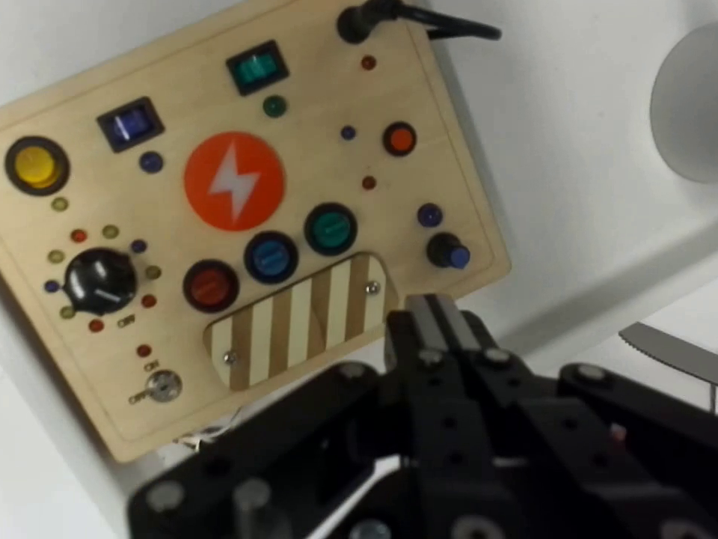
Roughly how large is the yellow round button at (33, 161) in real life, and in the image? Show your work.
Real size ≈ 1.6 cm
Edge pixels: (28, 147), (44, 188)
Size in pixels = √((44 - 28)² + (188 - 147)²) = 44 px
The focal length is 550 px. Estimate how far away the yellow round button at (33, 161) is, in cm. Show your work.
Depth = focal length · real size / size in pixels = 550 · 1.6 / 44 = 20.0 cm
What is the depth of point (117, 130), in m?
0.208
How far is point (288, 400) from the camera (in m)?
0.110
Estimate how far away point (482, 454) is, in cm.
9.0
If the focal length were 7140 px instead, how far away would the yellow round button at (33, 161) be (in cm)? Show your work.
Depth = focal length · real size / size in pixels = 7140 · 1.6 / 44 = 259.6 cm
